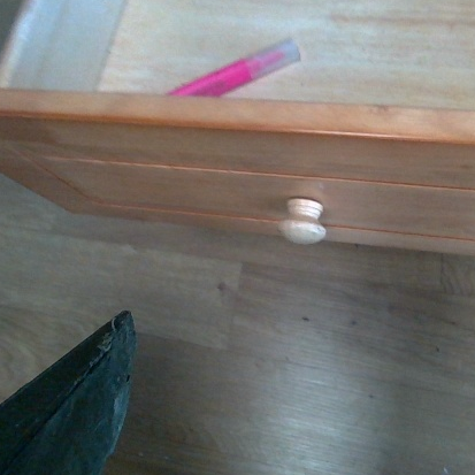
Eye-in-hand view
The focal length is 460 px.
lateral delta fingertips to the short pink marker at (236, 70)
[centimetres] left: 3.5 centimetres
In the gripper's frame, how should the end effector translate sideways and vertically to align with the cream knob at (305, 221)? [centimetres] right: 0.6 centimetres and down: 4.4 centimetres
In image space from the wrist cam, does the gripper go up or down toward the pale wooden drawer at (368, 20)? up
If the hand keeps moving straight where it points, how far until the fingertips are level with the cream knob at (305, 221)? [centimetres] 12.0 centimetres
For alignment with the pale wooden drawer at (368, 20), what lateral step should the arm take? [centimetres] right: 5.4 centimetres
